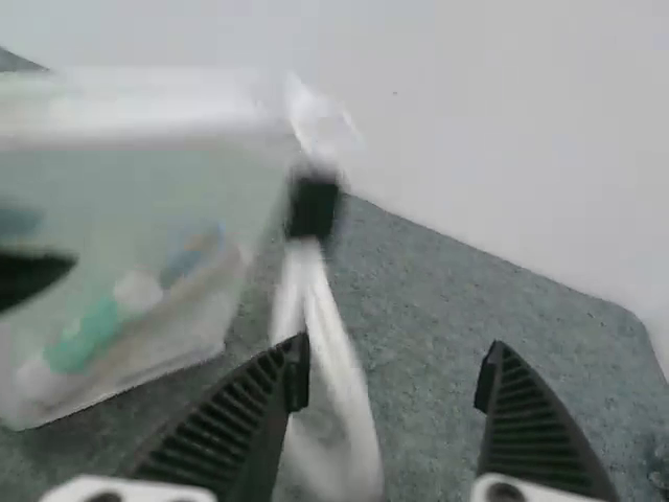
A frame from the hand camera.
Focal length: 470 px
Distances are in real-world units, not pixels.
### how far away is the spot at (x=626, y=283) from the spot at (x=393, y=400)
39.4cm.

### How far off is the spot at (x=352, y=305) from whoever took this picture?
42.1cm.

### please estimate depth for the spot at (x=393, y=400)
36.8cm.

